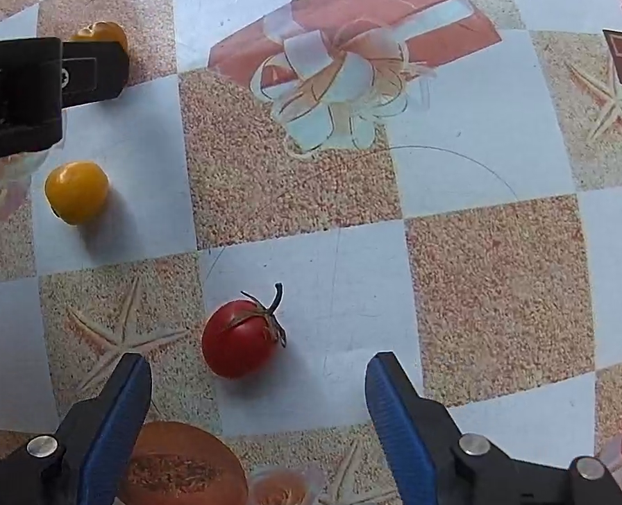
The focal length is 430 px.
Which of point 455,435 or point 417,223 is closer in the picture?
point 455,435

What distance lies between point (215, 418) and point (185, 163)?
0.086 meters

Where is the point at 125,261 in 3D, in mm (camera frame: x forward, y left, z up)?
(136, 63, -3)

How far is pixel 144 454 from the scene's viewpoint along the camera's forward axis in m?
0.132

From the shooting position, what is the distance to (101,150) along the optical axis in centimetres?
13.8

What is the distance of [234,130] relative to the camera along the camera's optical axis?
0.136 meters

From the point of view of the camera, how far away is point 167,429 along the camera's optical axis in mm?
132

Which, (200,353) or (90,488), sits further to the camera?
(200,353)

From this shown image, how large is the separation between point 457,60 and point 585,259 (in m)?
0.082

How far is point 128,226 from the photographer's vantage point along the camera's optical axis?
0.136m

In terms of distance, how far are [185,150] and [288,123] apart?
0.118 feet

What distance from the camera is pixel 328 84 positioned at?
13.5 cm

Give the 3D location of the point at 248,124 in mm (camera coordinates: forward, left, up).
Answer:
(136, 20, 42)

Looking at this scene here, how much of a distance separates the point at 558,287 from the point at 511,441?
5.5 cm

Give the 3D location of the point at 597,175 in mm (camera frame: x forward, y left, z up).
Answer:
(130, -107, 28)

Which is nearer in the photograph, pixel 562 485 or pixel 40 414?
pixel 562 485

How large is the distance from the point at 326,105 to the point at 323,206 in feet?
0.112

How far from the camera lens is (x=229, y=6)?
0.454 ft

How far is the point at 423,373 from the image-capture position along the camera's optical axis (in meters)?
0.130

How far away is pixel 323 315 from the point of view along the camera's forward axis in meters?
0.133

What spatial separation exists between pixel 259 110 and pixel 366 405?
102 millimetres
